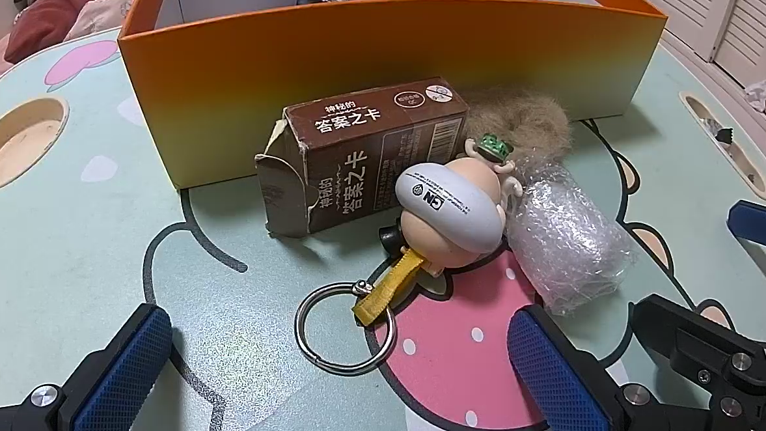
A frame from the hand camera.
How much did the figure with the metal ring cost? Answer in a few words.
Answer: Can't tell from the photo.
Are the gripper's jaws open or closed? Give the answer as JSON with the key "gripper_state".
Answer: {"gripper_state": "open"}
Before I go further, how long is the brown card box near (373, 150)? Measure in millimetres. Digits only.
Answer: 67
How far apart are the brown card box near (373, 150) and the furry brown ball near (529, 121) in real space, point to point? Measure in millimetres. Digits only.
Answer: 64
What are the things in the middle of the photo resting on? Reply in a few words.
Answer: A pale blue-green tabletop with cartoon drawings.
